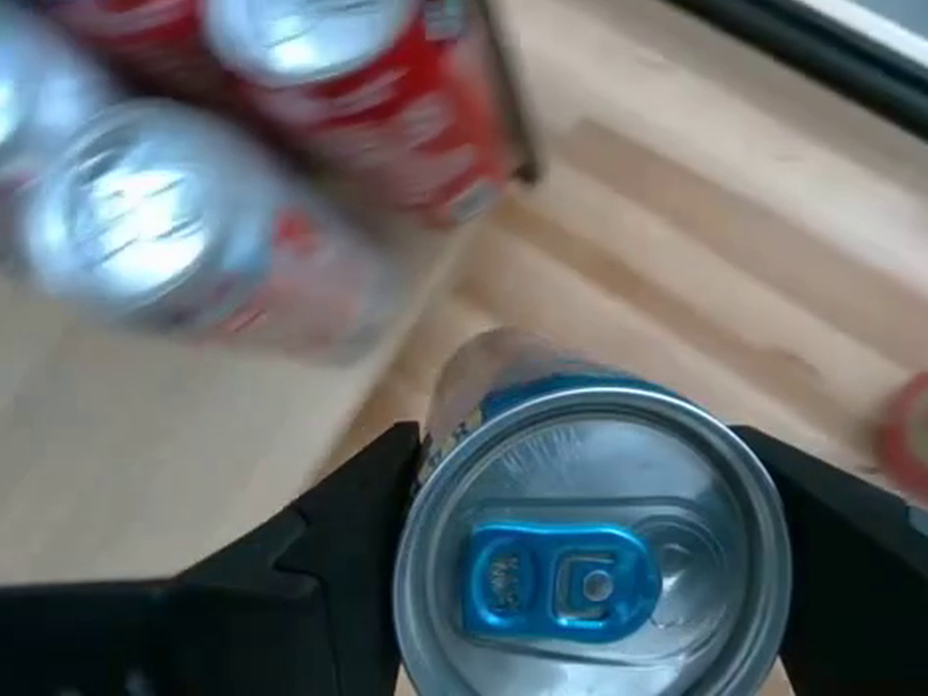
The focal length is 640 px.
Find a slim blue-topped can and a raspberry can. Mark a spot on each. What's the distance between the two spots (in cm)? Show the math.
Slim blue-topped can: at (592, 576), depth ~ 7.9 cm
Raspberry can: at (200, 252), depth ~ 16.1 cm
Offset in the image plane ~ 10.5 cm
Depth offset = 16.1 - 7.9 = 8.2 cm
Straight-line distance = sqrt(offset in the image plane**2 + depth offset**2) = sqrt(10.5**2 + 8.2**2) = 13.3 cm
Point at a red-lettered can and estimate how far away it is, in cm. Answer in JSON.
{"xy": [359, 60], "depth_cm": 16.0}
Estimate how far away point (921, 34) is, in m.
0.316
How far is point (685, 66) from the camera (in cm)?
31.9
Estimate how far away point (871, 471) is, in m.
0.289
